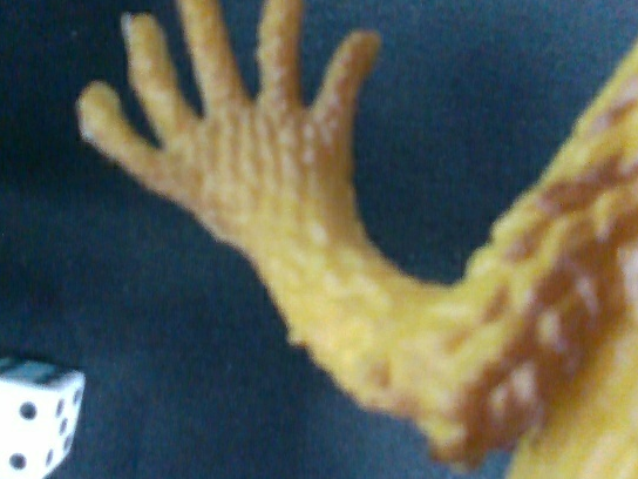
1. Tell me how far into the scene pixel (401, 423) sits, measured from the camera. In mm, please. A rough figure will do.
135 millimeters or so.
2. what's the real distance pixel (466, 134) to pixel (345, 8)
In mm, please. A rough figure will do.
About 33 millimeters.
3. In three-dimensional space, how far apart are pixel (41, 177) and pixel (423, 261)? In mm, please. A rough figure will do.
Somewhere around 74 millimeters.
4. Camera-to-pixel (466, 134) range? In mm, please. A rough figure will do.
Close to 133 millimeters.
